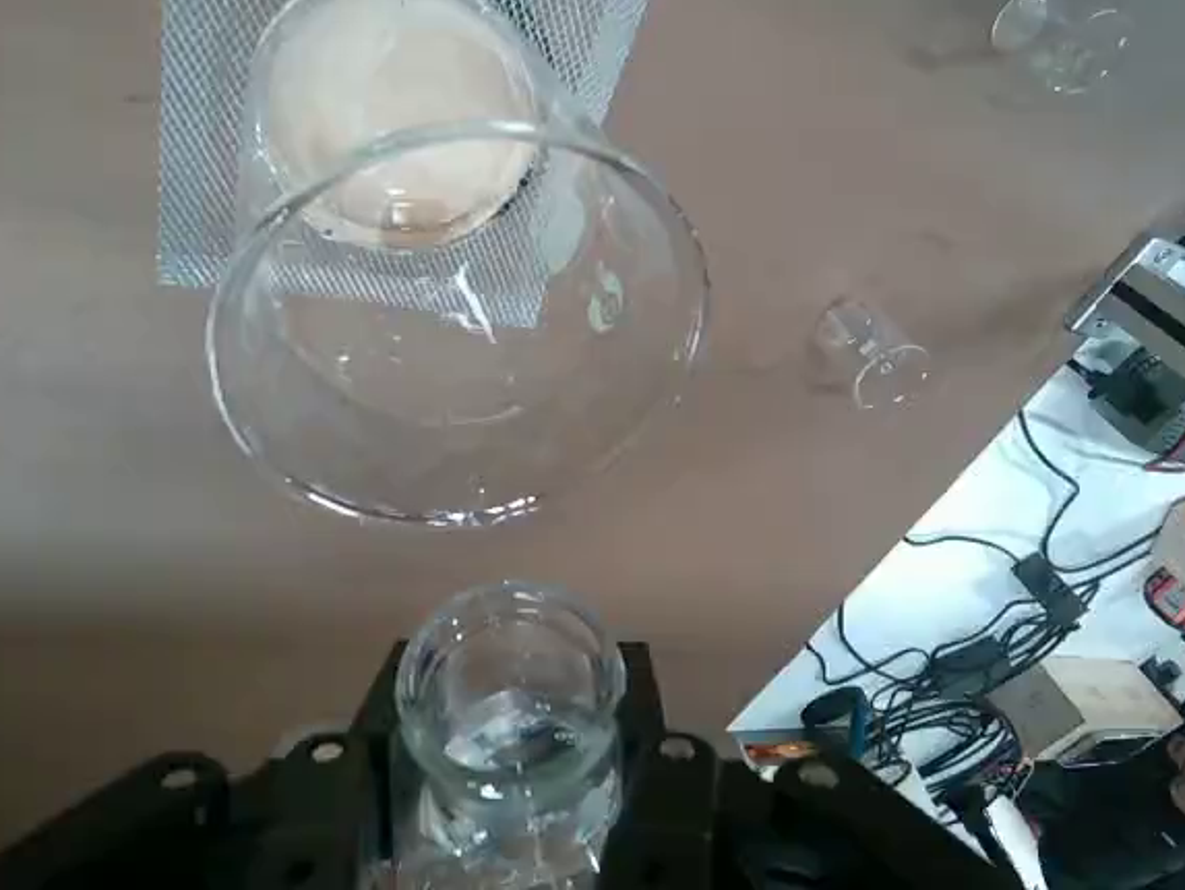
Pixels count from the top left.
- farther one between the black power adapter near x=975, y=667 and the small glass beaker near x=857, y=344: the black power adapter
